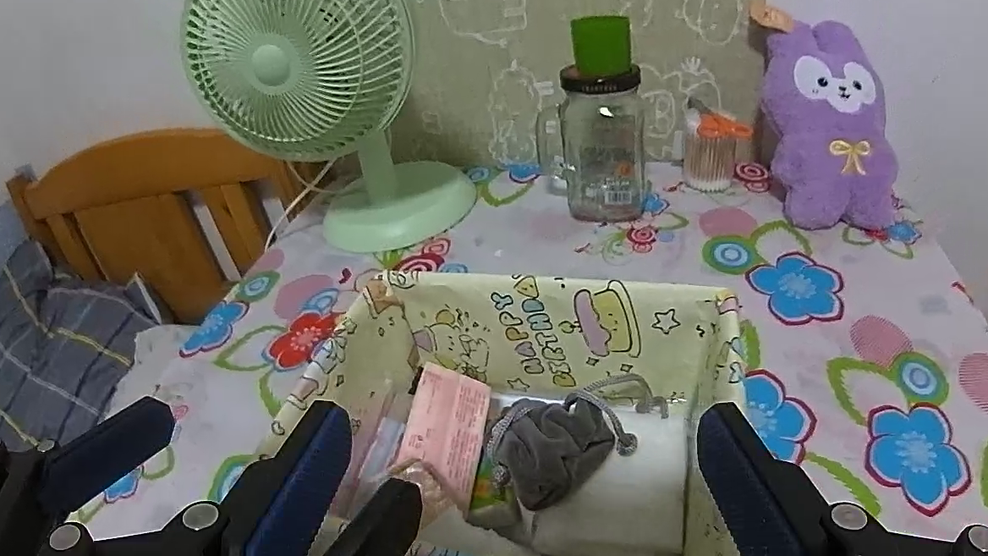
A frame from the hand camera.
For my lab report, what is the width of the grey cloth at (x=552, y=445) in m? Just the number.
0.050
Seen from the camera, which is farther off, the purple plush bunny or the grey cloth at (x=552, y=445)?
purple plush bunny
